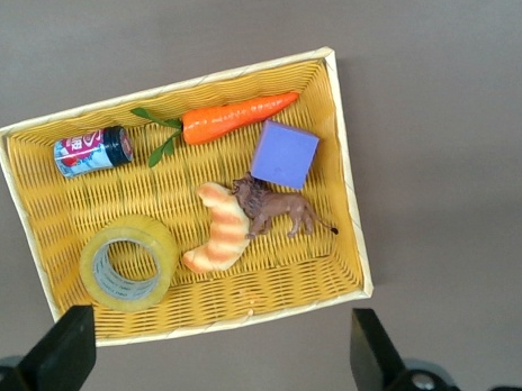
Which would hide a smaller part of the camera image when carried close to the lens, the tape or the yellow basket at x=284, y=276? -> the tape
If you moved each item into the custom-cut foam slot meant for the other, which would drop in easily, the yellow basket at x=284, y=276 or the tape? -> the tape
